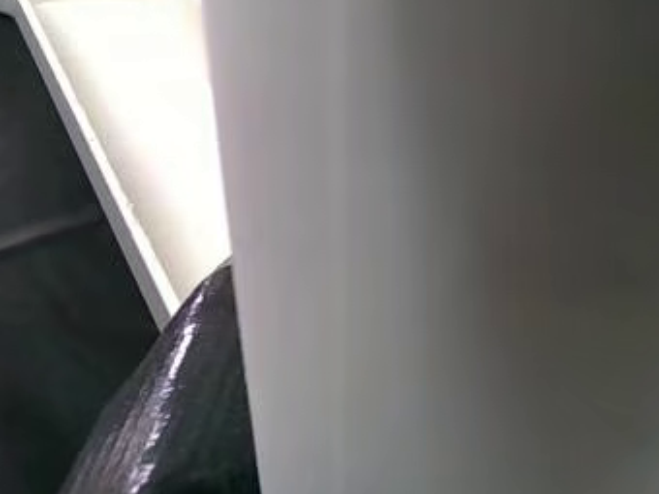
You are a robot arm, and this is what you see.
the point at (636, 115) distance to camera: 4.4 cm
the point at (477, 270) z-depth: 5.2 cm
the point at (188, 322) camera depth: 6.9 cm
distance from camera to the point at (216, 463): 6.2 cm
